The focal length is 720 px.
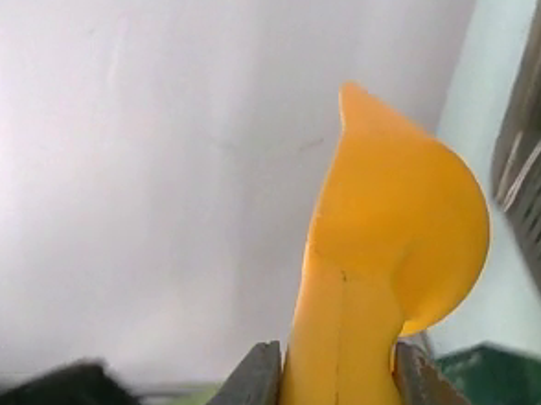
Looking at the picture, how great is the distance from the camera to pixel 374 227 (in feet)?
0.56

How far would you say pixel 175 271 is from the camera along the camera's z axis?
0.90 metres

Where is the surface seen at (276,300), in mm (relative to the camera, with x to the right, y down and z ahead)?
(9, 131, 952)

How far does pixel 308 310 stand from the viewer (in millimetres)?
142

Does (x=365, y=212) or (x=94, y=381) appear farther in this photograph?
(x=94, y=381)

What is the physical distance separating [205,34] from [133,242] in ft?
0.91

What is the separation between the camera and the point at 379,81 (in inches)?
29.96

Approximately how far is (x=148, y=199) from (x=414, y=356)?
0.73 metres

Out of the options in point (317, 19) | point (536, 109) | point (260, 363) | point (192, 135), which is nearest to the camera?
point (260, 363)

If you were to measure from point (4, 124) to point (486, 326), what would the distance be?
0.51 m

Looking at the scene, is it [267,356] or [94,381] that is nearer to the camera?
[267,356]

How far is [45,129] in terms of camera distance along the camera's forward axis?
77.0 centimetres

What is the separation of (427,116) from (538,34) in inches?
15.94

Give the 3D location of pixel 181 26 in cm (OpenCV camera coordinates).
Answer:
(-8.2, -16.5, 71.3)

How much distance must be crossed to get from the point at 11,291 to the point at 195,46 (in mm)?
395

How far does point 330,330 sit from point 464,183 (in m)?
0.07

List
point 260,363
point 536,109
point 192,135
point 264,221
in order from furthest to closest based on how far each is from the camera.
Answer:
1. point 264,221
2. point 192,135
3. point 536,109
4. point 260,363

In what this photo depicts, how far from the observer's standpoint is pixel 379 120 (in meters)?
0.20

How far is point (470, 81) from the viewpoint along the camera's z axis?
69.4cm

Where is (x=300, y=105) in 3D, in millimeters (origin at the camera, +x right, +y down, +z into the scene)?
(33, -100, 774)

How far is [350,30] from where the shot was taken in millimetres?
724

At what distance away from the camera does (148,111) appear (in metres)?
0.77

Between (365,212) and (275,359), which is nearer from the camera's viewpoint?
(275,359)
